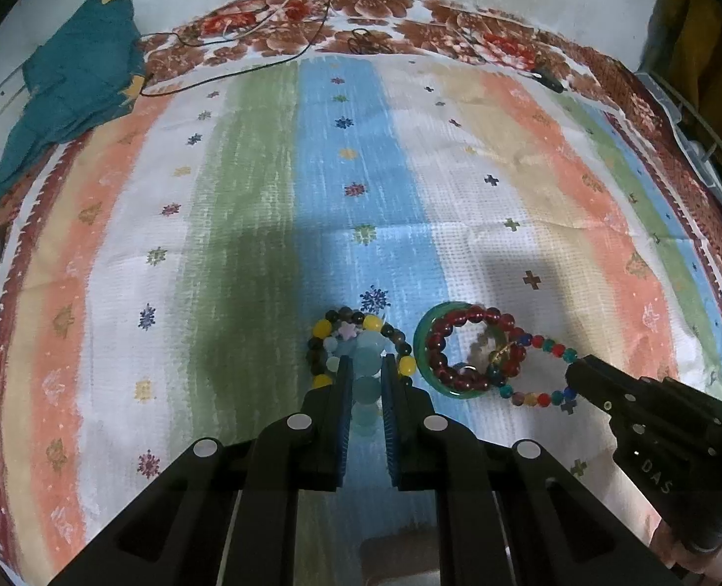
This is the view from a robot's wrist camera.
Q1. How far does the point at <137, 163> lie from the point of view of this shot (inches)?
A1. 11.2 inches

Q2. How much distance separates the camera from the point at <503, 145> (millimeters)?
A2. 329 millimeters

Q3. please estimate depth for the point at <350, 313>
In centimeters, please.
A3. 22.1 centimeters

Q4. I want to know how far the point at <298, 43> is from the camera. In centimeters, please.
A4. 43.9 centimeters

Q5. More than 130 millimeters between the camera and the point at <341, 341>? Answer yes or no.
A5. yes

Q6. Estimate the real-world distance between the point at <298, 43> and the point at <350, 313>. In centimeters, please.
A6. 56.4 centimeters

